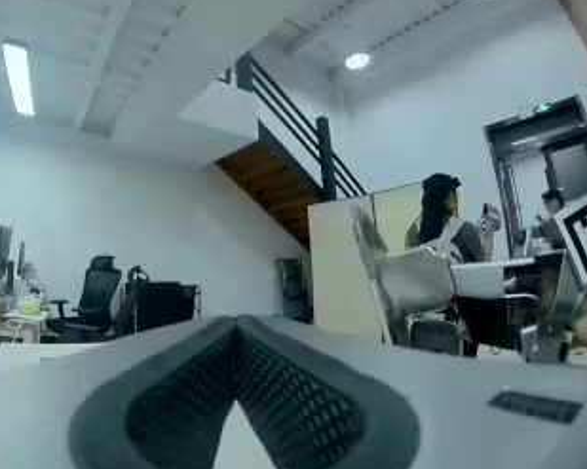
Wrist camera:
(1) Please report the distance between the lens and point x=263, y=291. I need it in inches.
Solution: 235.0 in
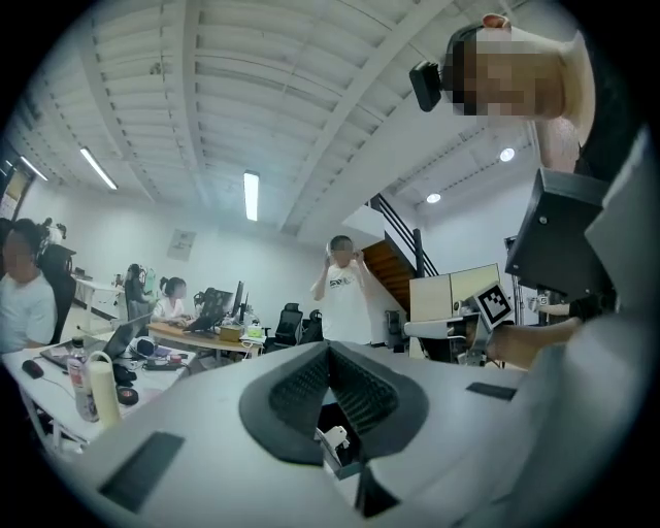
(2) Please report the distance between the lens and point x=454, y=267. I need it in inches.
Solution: 228.5 in
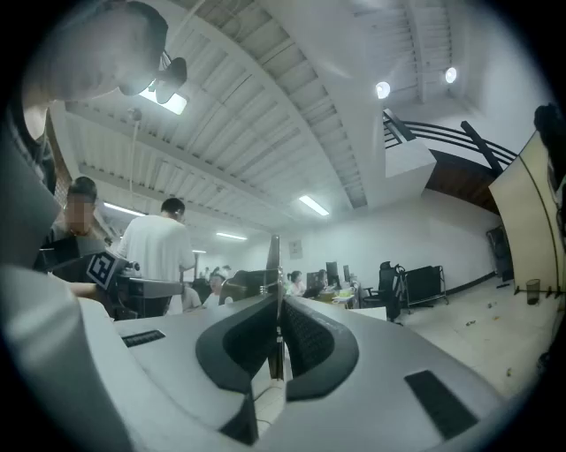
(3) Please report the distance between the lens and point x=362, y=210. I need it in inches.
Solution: 159.2 in
